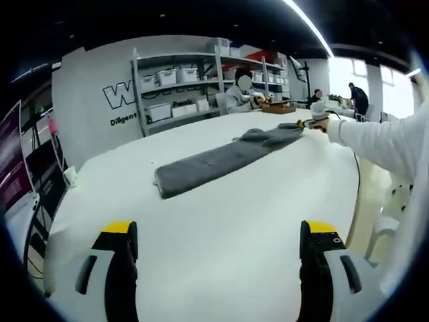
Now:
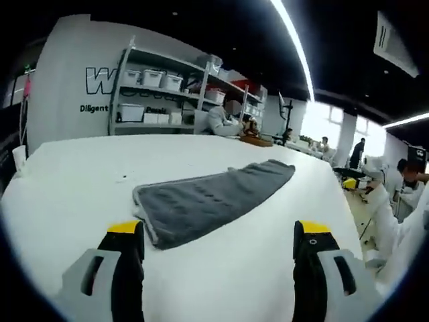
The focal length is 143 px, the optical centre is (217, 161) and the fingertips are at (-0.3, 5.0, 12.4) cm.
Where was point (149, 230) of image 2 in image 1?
[159, 190]
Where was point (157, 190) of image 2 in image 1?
[170, 166]
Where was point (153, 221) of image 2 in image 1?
[163, 184]
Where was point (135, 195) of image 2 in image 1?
[155, 172]
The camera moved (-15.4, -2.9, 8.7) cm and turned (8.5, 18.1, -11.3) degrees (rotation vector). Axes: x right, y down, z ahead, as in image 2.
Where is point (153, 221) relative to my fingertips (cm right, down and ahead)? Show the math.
In image 1: (163, 184)
Lens distortion: large, but it has little effect on this depth
Corrected for the turn = (163, 184) rotated by (-8.5, -18.1, 11.3) degrees = (92, 195)
Disparity in x = 92 − 153 = -61 px
Pixels from centre = 92 − 217 = -125 px
Depth = (focal length × move right − pixels from centre × move ahead) / disparity = (143 × (-15.4) − (-125) × 8.7) / (-61) = (-2202.2 − (-1087.5)) / (-61) = -1114.7 / (-61) = 18.3 cm
Right of the camera ≈ -9.5 cm
Down from the camera ≈ 8.8 cm
Offset = (right, down, depth) − fingertips = (-9.5, 8.8, 18.3) − (-0.3, 5.0, 12.4) = (-9.2, 3.8, 5.9) cm
If I closed now, would that point be between the fingertips? no
